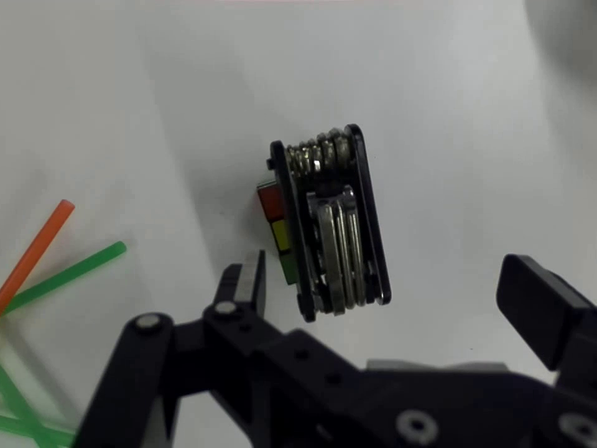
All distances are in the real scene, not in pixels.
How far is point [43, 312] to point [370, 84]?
Point [43, 312] and point [370, 84] sit about 0.249 m from each other.
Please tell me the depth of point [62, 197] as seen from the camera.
In camera coordinates, point [62, 197] has a depth of 0.256 m.
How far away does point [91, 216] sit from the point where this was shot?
In camera coordinates, point [91, 216] has a depth of 0.259 m.
